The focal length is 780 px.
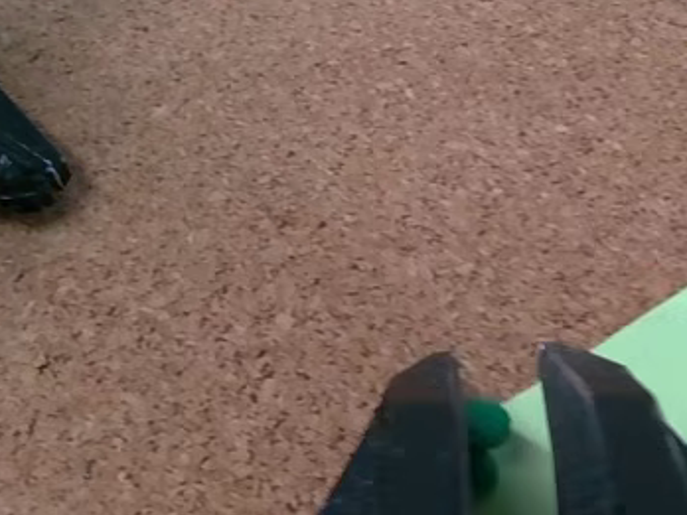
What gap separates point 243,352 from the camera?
12.1cm

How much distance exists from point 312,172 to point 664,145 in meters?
0.06

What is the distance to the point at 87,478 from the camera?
0.11m

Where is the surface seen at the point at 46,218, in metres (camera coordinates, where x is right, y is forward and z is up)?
(-0.053, 0.147, 0.007)

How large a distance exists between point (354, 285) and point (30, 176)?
6.1 centimetres

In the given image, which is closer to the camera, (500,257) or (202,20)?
(500,257)

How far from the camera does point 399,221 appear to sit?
13.2cm

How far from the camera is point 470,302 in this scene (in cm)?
11.9

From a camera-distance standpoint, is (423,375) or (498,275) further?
(498,275)

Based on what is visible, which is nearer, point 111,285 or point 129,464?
point 129,464

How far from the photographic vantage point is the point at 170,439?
114mm

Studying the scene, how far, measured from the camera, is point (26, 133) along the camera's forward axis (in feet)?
0.48

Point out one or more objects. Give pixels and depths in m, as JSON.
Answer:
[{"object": "dark green pushpin", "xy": [484, 423], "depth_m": 0.102}]

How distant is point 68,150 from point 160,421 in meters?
0.07

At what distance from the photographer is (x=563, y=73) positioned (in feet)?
0.49

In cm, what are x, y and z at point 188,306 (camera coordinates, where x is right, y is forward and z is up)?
(-2.5, 12.8, -0.8)

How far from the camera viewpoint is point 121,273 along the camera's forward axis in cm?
13.6
